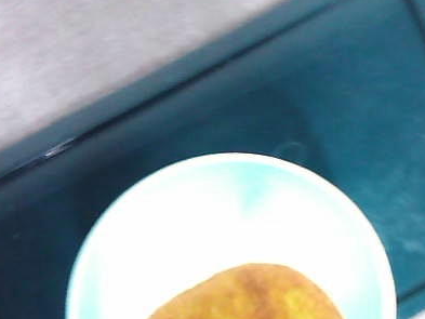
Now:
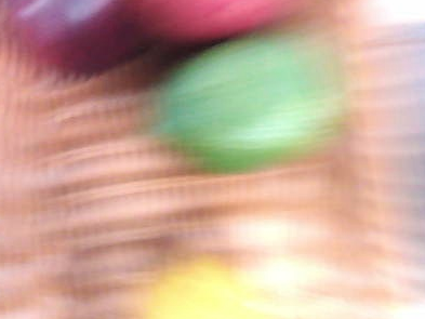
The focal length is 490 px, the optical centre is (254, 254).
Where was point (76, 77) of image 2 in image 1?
out of view
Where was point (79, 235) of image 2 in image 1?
out of view
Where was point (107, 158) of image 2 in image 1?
out of view
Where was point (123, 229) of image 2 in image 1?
out of view
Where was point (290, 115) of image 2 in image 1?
out of view
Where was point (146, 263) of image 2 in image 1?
out of view
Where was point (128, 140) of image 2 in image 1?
out of view
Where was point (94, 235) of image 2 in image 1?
out of view
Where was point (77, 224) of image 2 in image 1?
out of view
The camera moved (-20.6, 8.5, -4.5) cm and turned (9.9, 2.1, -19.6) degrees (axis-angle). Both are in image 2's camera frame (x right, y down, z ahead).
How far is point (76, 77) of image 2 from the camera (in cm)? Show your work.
In image 1: out of view, so can't triangulate
Depth by eye ≈ 23.1 cm
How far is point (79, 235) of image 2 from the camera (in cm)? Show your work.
In image 1: out of view, so can't triangulate
Depth by eye ≈ 23.7 cm
